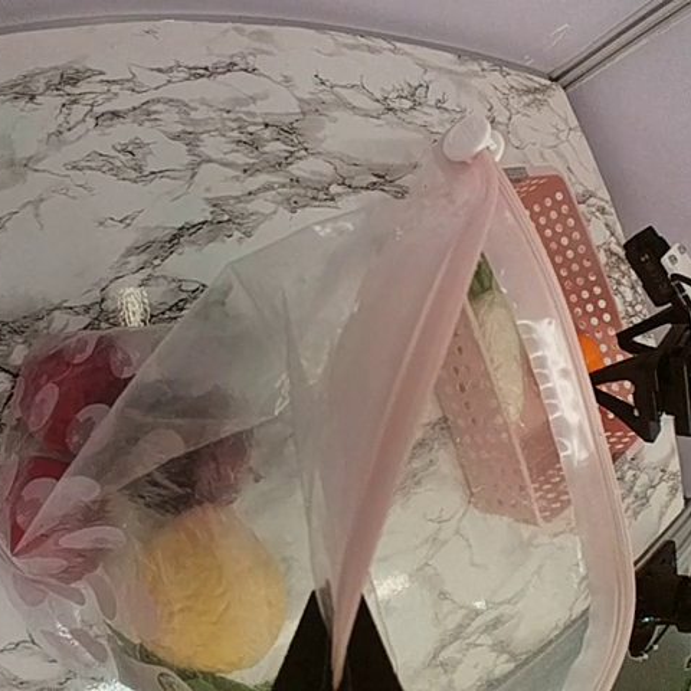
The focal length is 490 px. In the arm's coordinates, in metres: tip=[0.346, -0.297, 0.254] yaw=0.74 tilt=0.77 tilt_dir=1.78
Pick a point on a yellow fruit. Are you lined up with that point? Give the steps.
Yellow fruit: at (213, 579)
Going straight down, the gripper lands at: (219, 531)
Error right in the image: about -0.005 m
Error up in the image: about -0.020 m
Image right, in the arm's axes = (cos(yaw), sin(yaw)) = (cos(0.74), sin(0.74)) = (0.738, 0.674)
Image up, in the arm's axes = (-sin(yaw), cos(yaw)) = (-0.674, 0.738)
Move = error right * image right + error up * image up = -0.005 * (0.738, 0.674) + (-0.020) * (-0.674, 0.738) = (0.010, -0.018) m
Target = tip + move = (0.346, -0.297) + (0.010, -0.018) = (0.356, -0.315) m
Distance to move = sqrt(0.010^2 + (-0.018)^2) = 0.021 m
Lined up (within 0.02 m)? 0.021 >= 0.02, so no
